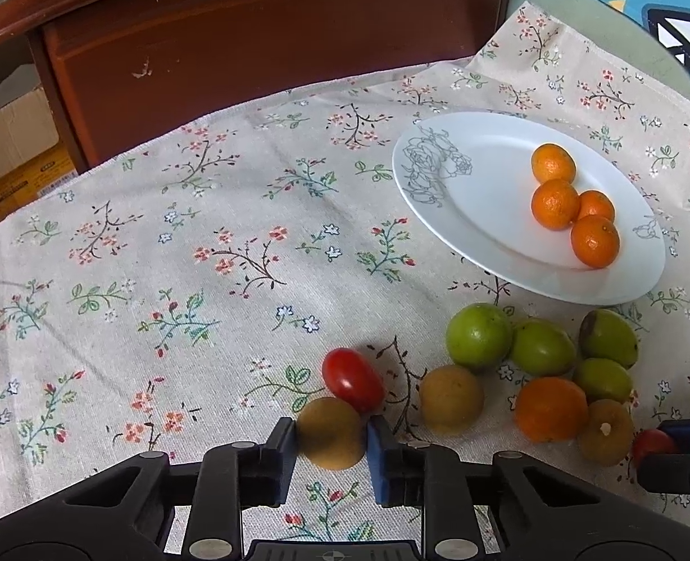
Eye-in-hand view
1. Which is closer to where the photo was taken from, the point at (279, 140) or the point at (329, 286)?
the point at (329, 286)
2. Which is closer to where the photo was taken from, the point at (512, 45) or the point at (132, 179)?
the point at (132, 179)
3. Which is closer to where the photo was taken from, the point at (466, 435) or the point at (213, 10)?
the point at (466, 435)
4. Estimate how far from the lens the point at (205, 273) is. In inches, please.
approximately 8.8 inches
